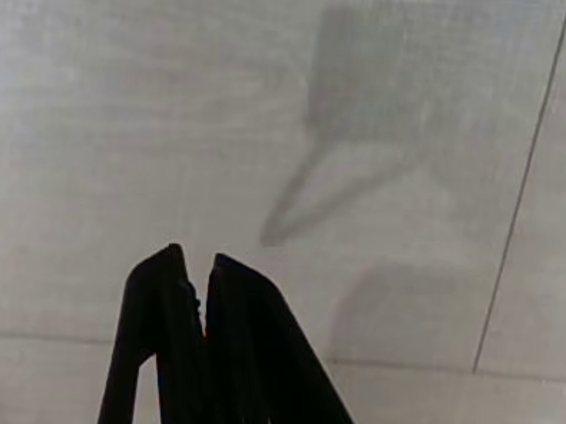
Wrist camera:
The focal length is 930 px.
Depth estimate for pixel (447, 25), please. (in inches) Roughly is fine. 17 inches
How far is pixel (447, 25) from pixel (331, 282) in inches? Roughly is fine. 5 inches
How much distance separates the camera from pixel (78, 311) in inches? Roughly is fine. 18 inches
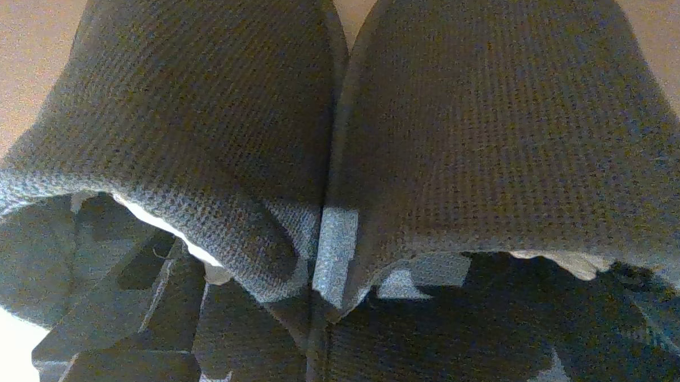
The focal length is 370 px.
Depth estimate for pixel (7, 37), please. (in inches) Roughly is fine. 5 inches
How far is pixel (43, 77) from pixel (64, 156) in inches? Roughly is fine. 4 inches
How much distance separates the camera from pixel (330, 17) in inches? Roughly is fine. 5 inches
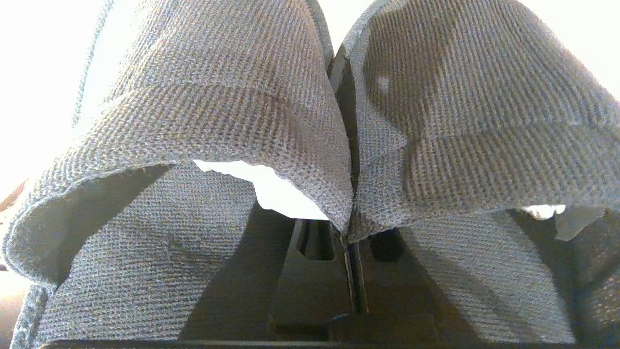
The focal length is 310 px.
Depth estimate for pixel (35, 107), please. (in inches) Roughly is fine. 18 inches
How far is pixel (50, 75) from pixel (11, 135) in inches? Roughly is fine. 5 inches
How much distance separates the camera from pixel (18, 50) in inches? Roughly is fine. 17 inches
